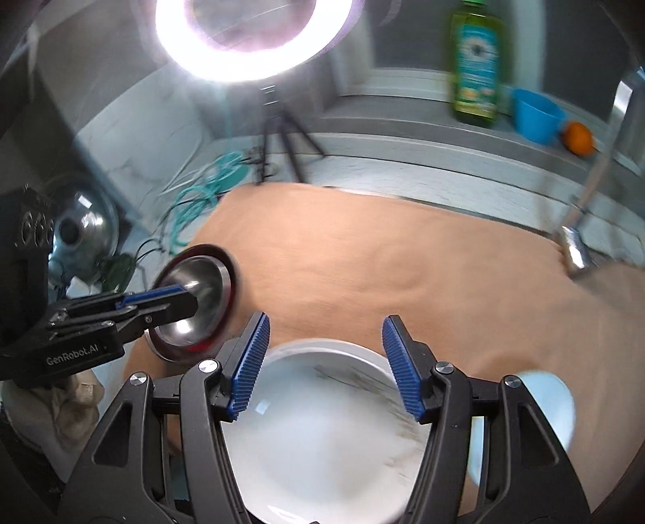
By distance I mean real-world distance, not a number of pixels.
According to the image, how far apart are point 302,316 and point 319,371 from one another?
0.071 meters

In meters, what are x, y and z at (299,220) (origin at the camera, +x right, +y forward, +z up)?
(-0.035, 0.354, 0.053)

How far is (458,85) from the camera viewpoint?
27.9 centimetres

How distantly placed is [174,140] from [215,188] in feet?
0.655

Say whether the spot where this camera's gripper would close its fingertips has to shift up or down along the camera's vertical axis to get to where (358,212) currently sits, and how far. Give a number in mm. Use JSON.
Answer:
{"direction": "up", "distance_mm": 98}

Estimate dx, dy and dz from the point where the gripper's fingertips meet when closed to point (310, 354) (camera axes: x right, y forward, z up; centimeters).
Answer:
(-1.3, 9.1, -5.4)

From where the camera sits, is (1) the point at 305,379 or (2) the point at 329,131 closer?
(1) the point at 305,379

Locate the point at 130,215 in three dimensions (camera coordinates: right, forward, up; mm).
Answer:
(-523, 518, 113)

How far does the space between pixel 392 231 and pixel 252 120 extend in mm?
425

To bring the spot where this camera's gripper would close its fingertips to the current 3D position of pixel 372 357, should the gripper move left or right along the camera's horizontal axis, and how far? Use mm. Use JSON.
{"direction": "right", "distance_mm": 41}

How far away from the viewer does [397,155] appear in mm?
420

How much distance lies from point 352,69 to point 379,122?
162mm

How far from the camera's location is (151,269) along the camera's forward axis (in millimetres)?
433

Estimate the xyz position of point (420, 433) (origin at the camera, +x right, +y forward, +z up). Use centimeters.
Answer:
(8.5, 16.7, -15.5)

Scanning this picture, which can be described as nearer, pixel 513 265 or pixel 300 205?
pixel 513 265

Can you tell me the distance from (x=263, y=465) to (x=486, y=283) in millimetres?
304

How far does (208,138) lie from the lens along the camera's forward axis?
58.3cm

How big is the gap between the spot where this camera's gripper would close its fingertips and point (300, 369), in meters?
0.117

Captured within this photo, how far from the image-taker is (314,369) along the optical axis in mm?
218

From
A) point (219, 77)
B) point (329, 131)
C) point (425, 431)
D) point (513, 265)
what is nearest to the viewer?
point (425, 431)

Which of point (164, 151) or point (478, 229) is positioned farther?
point (164, 151)

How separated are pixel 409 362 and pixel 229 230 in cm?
35.9

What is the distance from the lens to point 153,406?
0.184 ft

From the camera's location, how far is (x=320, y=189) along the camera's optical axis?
37.9 cm

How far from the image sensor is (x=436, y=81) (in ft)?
1.192

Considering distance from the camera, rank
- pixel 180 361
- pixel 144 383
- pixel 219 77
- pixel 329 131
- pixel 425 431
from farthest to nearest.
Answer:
pixel 329 131 > pixel 219 77 > pixel 180 361 > pixel 425 431 > pixel 144 383

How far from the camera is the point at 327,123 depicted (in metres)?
0.438
